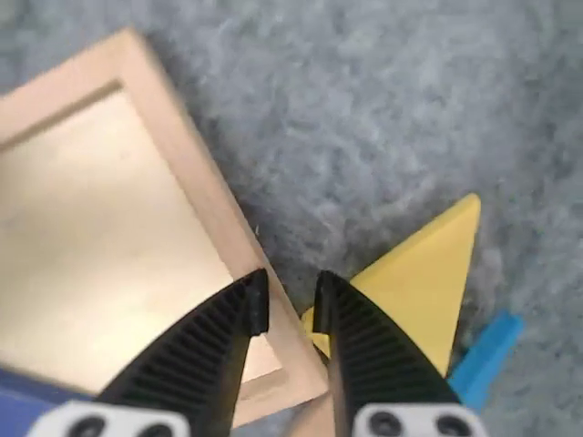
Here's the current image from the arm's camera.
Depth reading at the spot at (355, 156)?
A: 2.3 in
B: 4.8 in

B: 4.8 in

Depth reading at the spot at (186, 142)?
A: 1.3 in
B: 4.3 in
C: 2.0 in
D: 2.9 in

B: 4.3 in

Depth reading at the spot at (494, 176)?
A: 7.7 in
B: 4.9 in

B: 4.9 in

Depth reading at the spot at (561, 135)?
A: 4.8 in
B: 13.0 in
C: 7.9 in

A: 4.8 in

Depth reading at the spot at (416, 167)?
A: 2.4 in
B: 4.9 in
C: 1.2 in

B: 4.9 in

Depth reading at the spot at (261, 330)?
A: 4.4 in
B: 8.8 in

A: 4.4 in

